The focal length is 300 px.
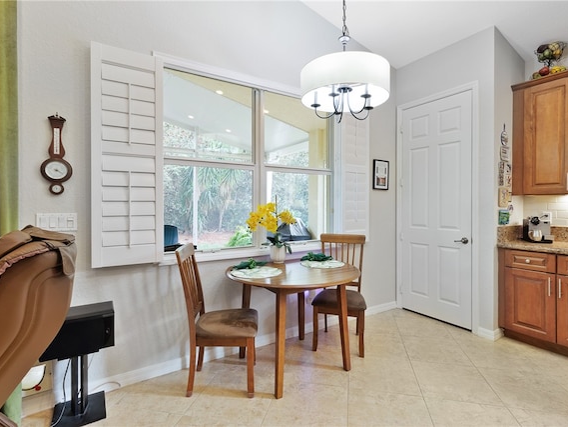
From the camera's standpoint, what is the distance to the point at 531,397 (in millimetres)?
1893

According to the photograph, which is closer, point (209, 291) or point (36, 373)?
point (36, 373)

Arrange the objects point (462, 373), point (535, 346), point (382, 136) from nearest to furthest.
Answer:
point (462, 373) → point (535, 346) → point (382, 136)

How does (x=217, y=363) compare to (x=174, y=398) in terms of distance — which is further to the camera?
(x=217, y=363)

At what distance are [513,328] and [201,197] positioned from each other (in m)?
3.02

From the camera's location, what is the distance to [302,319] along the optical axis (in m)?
2.76

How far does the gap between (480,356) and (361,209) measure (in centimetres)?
165

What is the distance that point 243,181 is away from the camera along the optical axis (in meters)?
2.67

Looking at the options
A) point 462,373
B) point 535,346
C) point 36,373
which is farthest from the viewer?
point 535,346

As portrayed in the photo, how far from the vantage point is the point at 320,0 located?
2.76 metres

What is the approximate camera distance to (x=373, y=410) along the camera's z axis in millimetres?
1791

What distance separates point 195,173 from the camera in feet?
8.06

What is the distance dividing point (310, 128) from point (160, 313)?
7.27 ft

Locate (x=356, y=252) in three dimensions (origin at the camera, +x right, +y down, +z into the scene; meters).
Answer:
(0.80, 0.42, 3.26)

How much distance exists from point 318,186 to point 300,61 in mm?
1228

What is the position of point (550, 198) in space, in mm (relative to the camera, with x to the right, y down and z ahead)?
(2691, -151, 2999)

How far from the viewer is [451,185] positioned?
10.0 feet

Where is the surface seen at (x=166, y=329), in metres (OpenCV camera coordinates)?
(-0.88, 0.86, 2.23)

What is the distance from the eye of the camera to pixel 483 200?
2.80 m

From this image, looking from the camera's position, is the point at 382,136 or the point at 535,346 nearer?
the point at 535,346

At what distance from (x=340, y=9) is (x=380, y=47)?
0.70m

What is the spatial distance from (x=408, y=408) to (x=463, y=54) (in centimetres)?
316

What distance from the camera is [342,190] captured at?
3.10 meters
